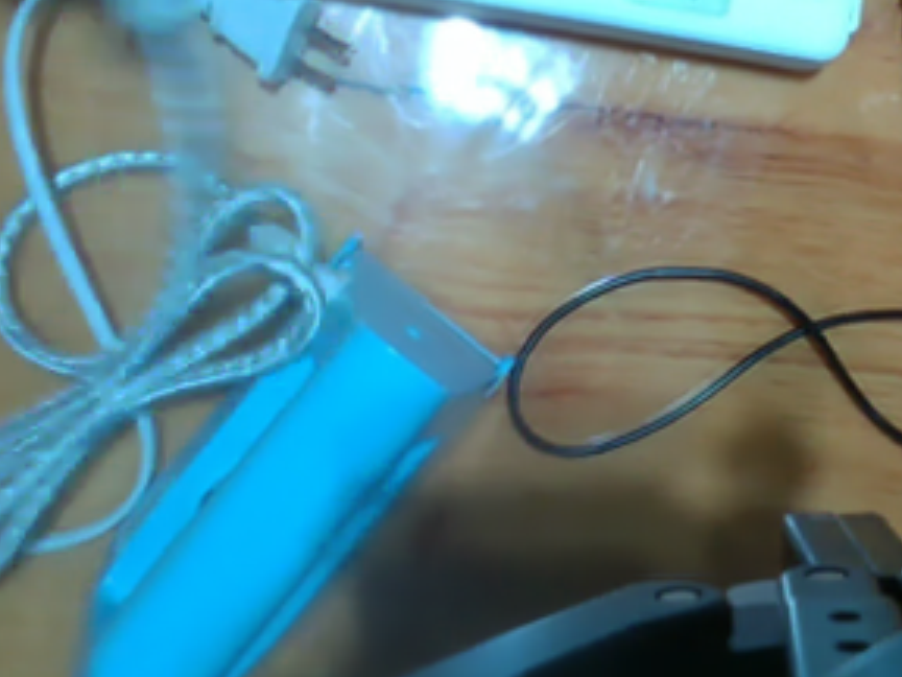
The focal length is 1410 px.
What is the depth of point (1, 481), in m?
0.45
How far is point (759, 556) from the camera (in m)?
0.48
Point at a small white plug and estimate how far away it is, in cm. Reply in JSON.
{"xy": [258, 20], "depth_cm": 43.9}
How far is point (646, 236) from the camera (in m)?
0.47
